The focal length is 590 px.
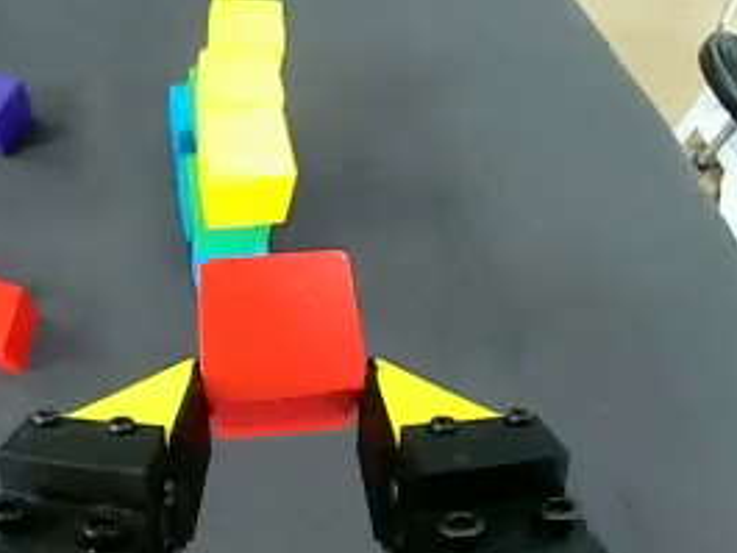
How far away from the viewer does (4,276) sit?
0.235m

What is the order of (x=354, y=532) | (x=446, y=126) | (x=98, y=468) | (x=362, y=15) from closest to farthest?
(x=98, y=468) < (x=354, y=532) < (x=446, y=126) < (x=362, y=15)

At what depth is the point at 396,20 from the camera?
375mm

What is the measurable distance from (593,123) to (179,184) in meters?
0.273

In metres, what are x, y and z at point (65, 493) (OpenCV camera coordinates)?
(-0.039, 0.032, 0.069)

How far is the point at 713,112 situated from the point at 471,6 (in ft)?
4.395

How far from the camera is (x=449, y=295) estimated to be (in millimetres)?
288

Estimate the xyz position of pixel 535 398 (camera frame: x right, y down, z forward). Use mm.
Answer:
(80, 61, 272)

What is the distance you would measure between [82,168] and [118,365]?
0.352ft

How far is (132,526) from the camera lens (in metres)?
0.066

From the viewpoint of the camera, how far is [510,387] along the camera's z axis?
0.272 meters

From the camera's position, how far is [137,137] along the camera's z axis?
0.286 meters

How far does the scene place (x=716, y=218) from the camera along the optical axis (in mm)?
360

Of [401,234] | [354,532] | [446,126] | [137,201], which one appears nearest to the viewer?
[354,532]

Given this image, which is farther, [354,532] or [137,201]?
[137,201]

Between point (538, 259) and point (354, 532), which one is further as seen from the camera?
point (538, 259)

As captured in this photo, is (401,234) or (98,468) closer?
(98,468)

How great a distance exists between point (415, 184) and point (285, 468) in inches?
6.42

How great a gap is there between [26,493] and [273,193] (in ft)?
0.473

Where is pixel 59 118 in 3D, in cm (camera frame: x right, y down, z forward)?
(-16.7, -8.1, 27.9)

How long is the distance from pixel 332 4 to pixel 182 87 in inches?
5.96

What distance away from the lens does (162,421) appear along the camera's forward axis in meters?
0.084

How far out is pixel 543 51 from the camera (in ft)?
1.302
